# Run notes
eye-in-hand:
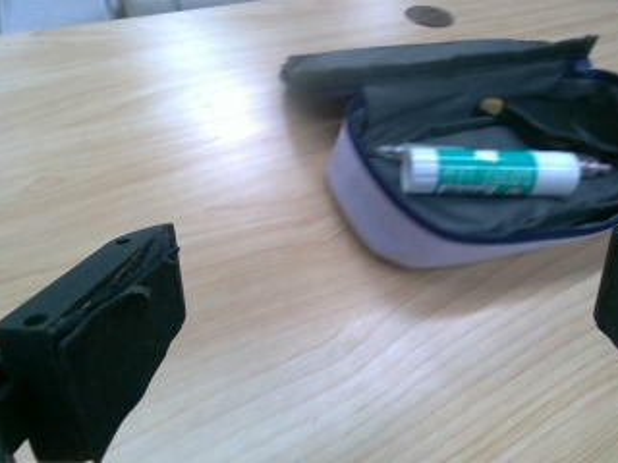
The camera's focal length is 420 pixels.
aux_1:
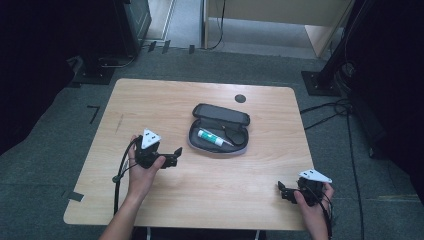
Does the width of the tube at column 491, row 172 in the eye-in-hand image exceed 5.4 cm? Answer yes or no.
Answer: no
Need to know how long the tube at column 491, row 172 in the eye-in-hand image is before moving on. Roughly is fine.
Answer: 10 cm
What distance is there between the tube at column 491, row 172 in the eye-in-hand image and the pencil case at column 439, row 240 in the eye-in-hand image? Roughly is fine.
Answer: 7 cm
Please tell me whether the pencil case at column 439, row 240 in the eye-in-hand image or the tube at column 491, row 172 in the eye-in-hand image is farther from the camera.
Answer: the tube
